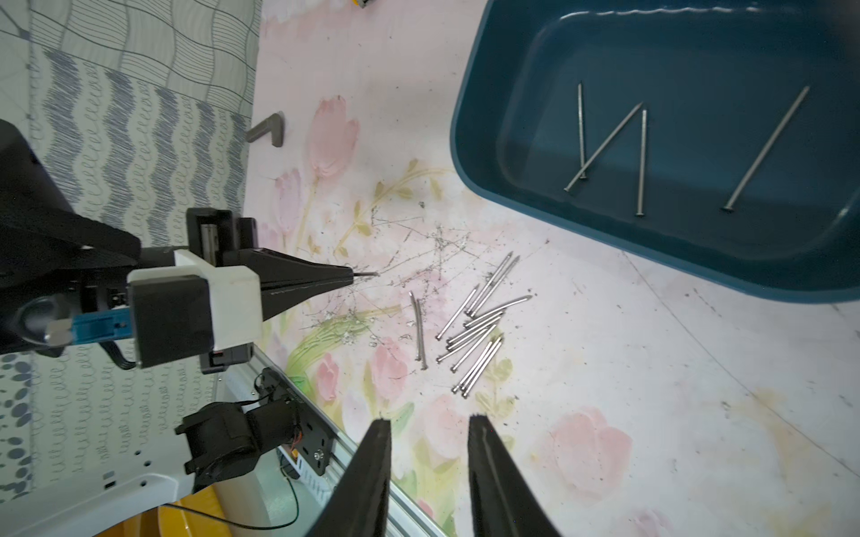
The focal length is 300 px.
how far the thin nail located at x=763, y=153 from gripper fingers 0.247 meters
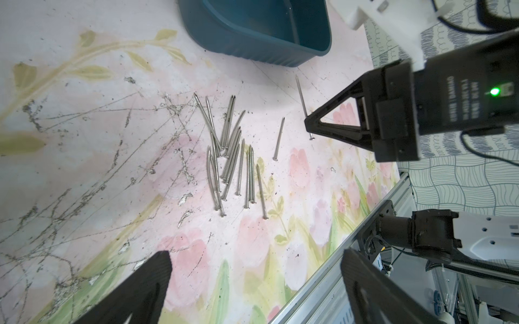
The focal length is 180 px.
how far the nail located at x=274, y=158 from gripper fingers 0.203 meters
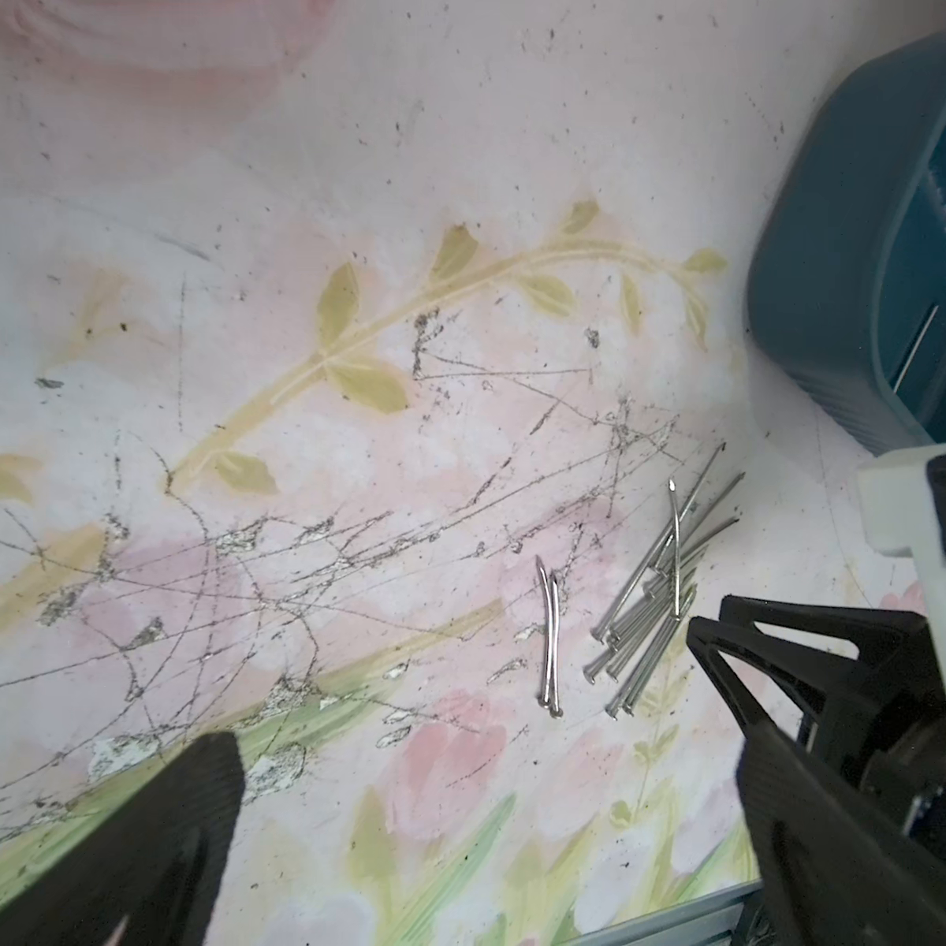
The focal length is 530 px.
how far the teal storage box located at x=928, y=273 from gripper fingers 0.406 meters
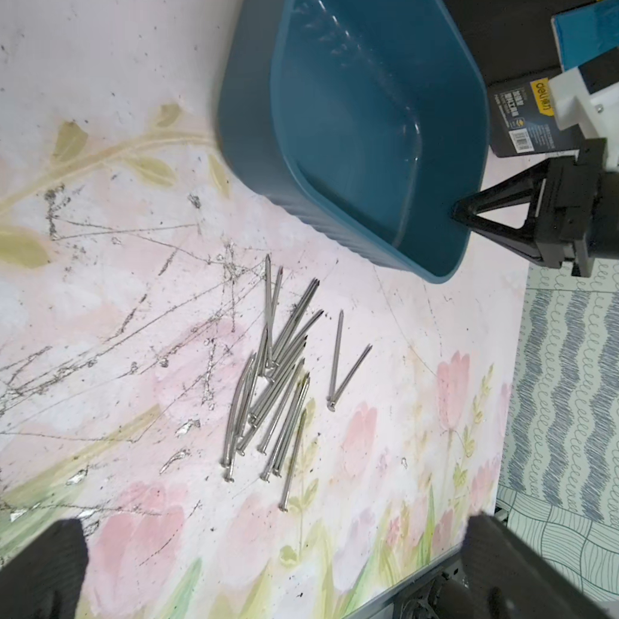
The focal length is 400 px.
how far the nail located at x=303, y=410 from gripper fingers 0.233 meters
